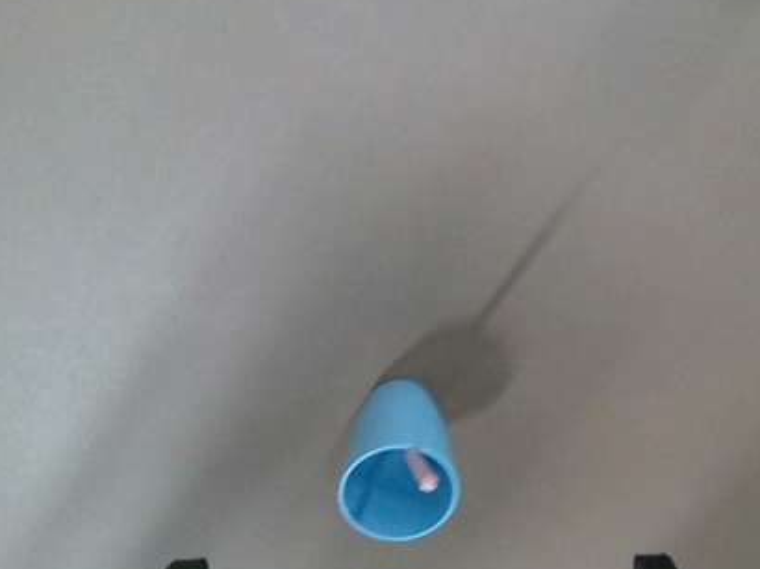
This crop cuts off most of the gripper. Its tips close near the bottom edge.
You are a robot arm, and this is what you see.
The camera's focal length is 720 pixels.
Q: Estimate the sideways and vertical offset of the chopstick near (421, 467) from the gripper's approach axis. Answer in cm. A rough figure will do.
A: left by 2 / down by 9
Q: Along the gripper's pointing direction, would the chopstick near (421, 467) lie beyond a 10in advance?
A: Yep
